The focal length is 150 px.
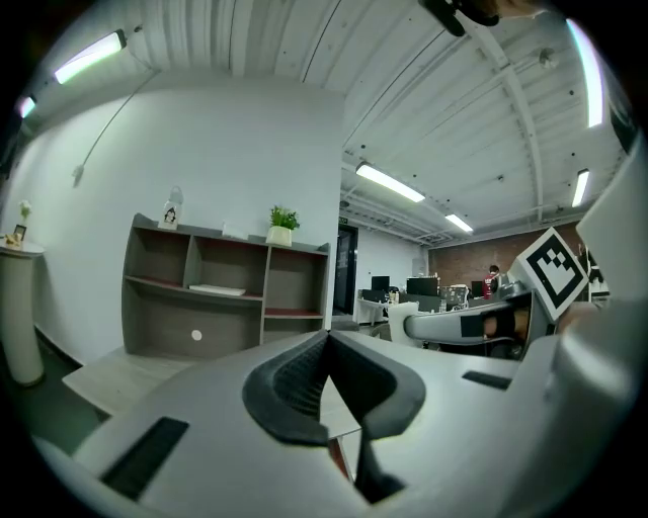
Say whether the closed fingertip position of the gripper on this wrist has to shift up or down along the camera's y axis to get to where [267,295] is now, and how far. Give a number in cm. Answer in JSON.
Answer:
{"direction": "down", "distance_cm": 11.9}

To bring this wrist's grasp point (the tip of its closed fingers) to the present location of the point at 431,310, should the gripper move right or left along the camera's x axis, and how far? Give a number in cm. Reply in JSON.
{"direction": "right", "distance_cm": 151.7}

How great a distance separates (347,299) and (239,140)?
3.663 metres

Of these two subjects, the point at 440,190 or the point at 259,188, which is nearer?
the point at 259,188

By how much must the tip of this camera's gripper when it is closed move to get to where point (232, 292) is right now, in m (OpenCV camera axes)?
(-0.344, 0.076, 0.390)

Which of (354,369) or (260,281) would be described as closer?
(354,369)

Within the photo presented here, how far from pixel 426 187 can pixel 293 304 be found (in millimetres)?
2833

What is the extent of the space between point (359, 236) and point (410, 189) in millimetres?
2132

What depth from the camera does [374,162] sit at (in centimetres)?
191.1

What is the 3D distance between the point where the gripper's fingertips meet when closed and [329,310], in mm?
680

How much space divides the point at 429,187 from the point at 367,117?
5.526ft

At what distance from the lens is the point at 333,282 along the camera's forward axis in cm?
78.5

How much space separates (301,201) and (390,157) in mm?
1773

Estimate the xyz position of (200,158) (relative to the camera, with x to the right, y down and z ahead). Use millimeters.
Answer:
(-647, -520, 583)

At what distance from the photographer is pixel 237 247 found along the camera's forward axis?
1.995 ft

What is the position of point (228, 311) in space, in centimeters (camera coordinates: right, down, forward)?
(-41.7, 23.3, 57.8)

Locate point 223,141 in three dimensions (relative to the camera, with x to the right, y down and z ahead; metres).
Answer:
(-0.562, -0.647, 0.631)

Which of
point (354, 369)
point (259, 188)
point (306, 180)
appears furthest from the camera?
point (306, 180)

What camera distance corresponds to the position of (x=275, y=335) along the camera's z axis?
0.639m

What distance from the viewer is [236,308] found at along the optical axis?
23.31 inches

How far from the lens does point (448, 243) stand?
3.926 m

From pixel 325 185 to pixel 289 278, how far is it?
557 millimetres

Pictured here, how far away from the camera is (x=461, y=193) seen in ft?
6.949

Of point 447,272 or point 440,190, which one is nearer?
point 440,190

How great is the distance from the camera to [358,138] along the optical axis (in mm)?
1541

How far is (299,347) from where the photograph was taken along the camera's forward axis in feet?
0.270

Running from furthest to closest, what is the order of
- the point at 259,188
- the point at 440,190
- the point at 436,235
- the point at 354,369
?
1. the point at 436,235
2. the point at 440,190
3. the point at 259,188
4. the point at 354,369
